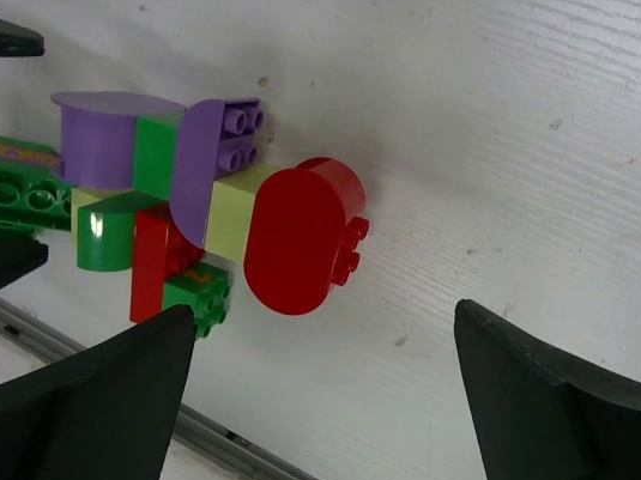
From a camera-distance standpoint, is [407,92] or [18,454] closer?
[18,454]

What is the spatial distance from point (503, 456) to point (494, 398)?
1.3cm

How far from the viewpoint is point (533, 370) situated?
8.6cm

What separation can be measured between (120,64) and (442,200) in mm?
176

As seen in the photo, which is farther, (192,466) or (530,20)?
(192,466)

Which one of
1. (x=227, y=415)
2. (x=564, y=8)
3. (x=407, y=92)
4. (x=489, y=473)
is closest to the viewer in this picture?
(x=489, y=473)

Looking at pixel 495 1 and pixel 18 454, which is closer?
pixel 18 454

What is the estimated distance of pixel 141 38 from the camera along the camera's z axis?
237 millimetres

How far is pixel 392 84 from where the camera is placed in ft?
0.669

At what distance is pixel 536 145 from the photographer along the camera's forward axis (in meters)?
0.192

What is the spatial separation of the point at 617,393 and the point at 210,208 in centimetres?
16.1

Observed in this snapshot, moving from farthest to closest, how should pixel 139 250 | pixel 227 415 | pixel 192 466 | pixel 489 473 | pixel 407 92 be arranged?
1. pixel 192 466
2. pixel 227 415
3. pixel 139 250
4. pixel 407 92
5. pixel 489 473

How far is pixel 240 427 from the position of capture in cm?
29.6

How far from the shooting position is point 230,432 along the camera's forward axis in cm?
30.5

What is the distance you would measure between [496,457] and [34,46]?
0.639 ft

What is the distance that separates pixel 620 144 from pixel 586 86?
2.6 cm

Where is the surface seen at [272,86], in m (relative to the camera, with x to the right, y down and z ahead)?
(-0.022, -0.071, 0.222)

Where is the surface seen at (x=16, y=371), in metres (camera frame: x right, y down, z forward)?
(-0.223, 0.097, 0.350)

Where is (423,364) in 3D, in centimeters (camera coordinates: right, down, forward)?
(5.3, 6.4, 24.0)

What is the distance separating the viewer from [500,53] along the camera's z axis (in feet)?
0.611

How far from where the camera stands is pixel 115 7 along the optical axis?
237 millimetres

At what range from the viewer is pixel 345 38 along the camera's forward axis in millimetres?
205

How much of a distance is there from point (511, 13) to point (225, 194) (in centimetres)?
13.2
